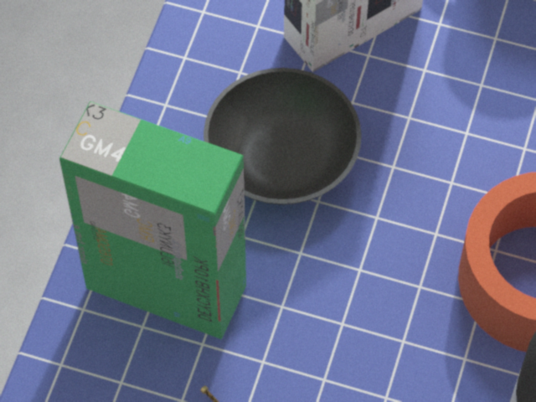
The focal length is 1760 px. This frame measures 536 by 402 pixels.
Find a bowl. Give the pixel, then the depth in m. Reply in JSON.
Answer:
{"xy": [286, 133], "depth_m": 1.169}

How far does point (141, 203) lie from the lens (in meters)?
0.979

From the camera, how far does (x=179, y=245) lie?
1.007 m

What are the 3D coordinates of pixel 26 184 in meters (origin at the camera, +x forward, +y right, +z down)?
(2.103, -0.289, -0.020)

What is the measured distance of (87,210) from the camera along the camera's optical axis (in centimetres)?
101.6

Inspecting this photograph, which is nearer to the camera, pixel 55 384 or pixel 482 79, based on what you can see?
pixel 55 384

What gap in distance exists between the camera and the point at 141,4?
7.309ft

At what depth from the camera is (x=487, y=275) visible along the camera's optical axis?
1070 millimetres

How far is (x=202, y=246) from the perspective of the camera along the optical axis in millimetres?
996

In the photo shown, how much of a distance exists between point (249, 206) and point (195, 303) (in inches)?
4.06

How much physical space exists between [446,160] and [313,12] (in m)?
0.133

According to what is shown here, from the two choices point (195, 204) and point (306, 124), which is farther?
point (306, 124)

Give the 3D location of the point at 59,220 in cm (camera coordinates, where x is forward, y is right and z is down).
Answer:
(207.9, -24.7, 2.3)

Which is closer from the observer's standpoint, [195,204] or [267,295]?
[195,204]

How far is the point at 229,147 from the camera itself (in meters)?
1.158

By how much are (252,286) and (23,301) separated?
95.1 cm

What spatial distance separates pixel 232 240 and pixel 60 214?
1081 mm

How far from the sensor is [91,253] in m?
1.066
